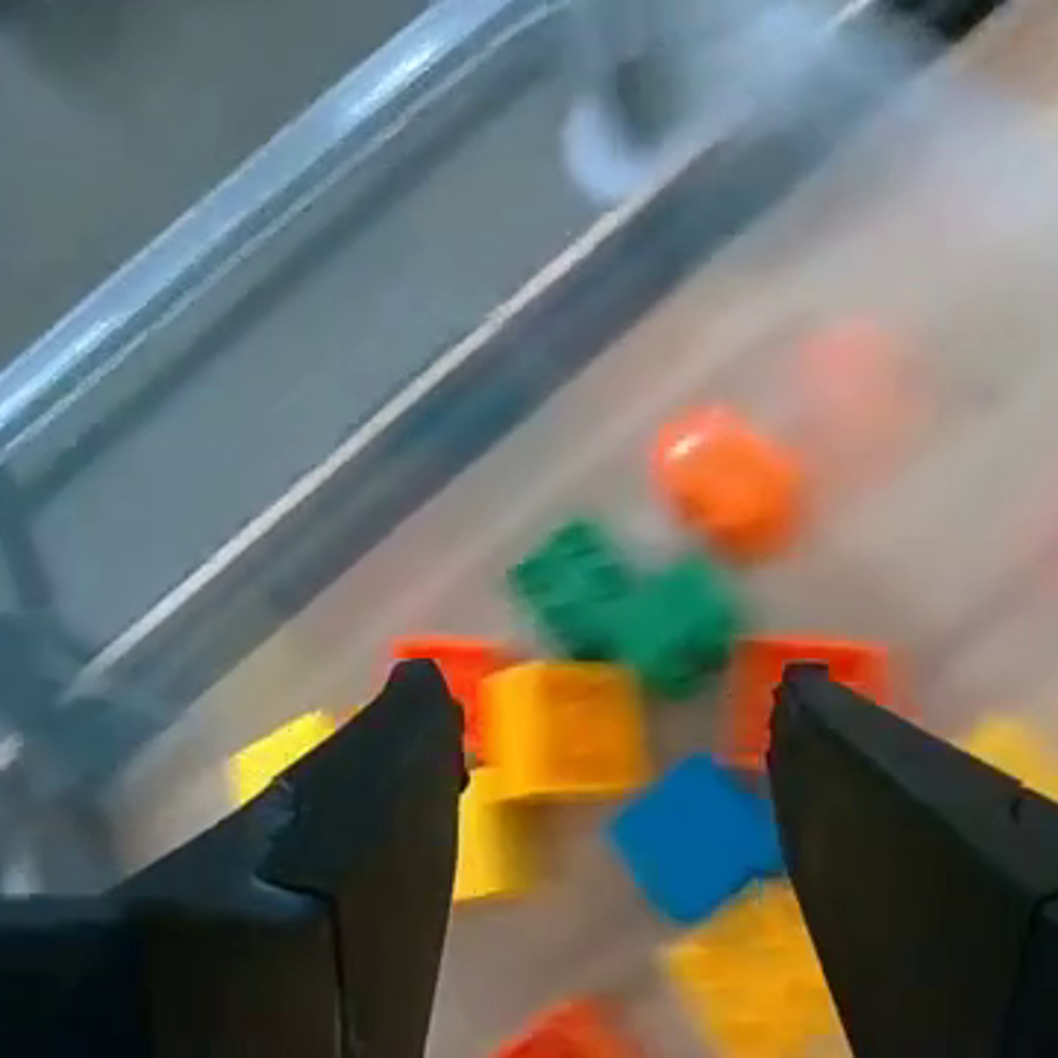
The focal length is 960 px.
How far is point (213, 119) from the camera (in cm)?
180.4
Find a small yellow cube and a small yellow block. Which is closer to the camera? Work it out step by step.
Small yellow cube: at (1015, 739), depth ≈ 19.7 cm
Small yellow block: at (251, 759), depth ≈ 26.8 cm
Depths: 19.7 < 26.8
Closer to the camera: small yellow cube
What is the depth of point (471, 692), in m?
0.254
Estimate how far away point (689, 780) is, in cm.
22.1
